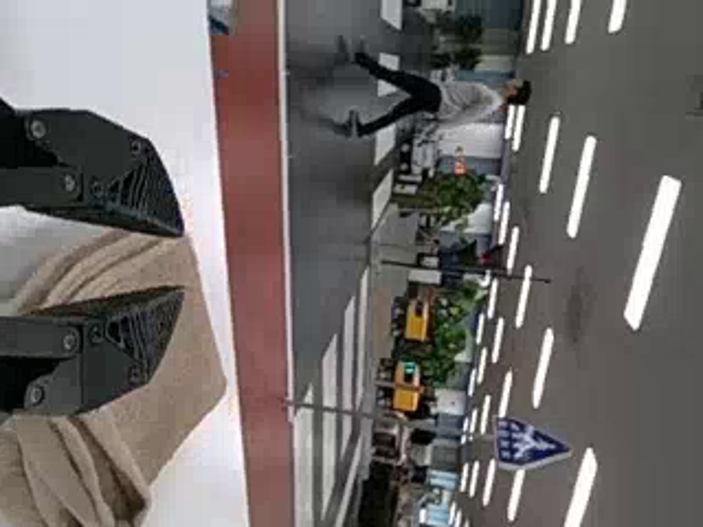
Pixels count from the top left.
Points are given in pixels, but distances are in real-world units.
- What is the distance between the point at [537, 431] and the point at [633, 84], measured point to point?
- 3.57 m.
- How far away does the point at [620, 176] sit from the point where this was shot?
- 4.86 m.
- How far would I have to move to get from the point at [363, 121] to the point at [374, 315] in a straight line?
- 3.33 m.
- Depth of the point at [657, 40] from the viewer?
- 4.22 m.
- Find the depth of the point at [633, 84].
- 4.71 m.
- Is the point at [363, 121] nearer than 4 m to the camera or not?
- No.
- So how far away from us is the point at [537, 431] in this picture?
- 3.36 m.
